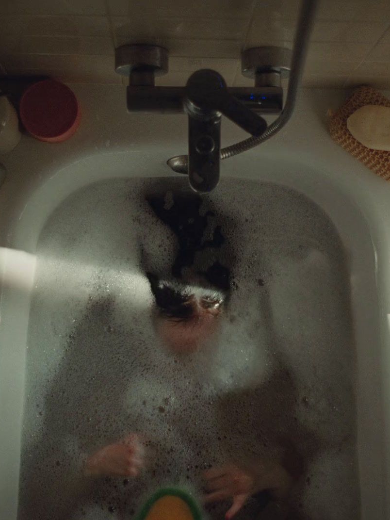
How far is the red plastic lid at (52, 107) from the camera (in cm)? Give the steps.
Edge pixels: (49, 79), (49, 142)
Physical span ≈ 11.9 cm
Span in pixels = 142 - 79 = 63 px
Focal length ≈ 490 px
Distance = focal length * physical span / span in pixels = 490 * 11.9 / 63 = 92.6 cm
